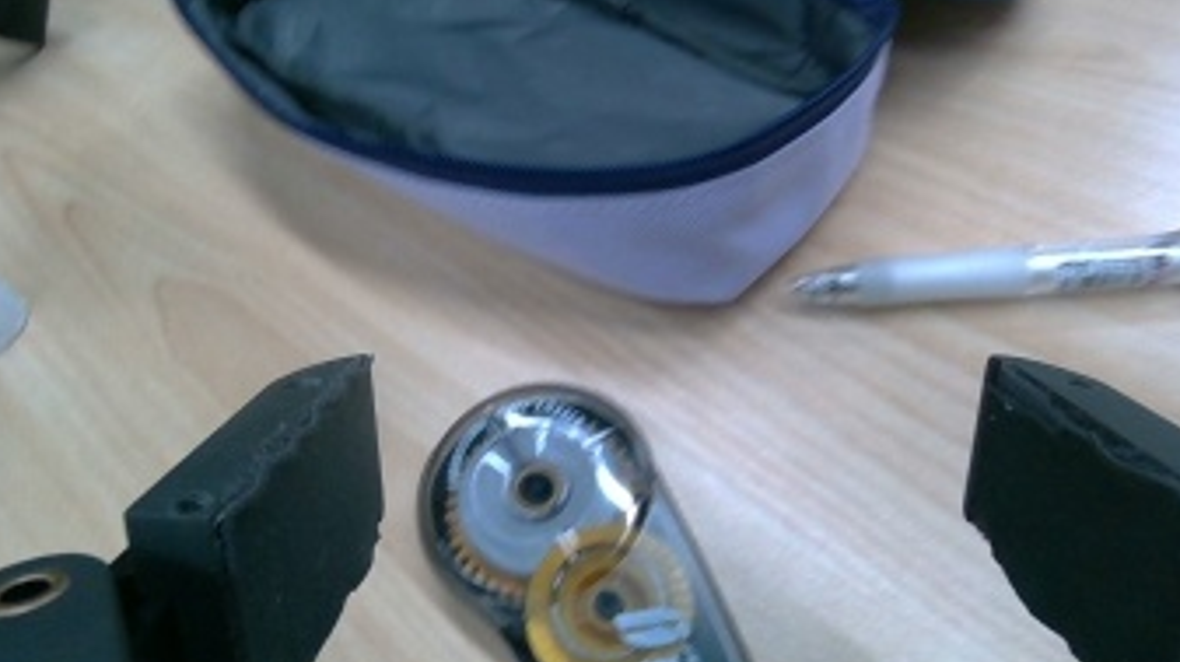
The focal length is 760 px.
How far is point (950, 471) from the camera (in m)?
0.159
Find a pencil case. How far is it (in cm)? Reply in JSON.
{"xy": [600, 85], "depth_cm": 23.1}
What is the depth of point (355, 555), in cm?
8.8
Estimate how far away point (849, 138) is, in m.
0.185
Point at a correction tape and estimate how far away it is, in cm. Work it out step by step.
Location: (554, 527)
Edge pixels: (514, 643), (695, 553)
Apparent size = √((695 - 514)² + (643 - 553)²) = 202 px
Actual size ≈ 3.8 cm
Depth = focal length · actual size / apparent size = 760 · 3.8 / 202 = 14.3 cm
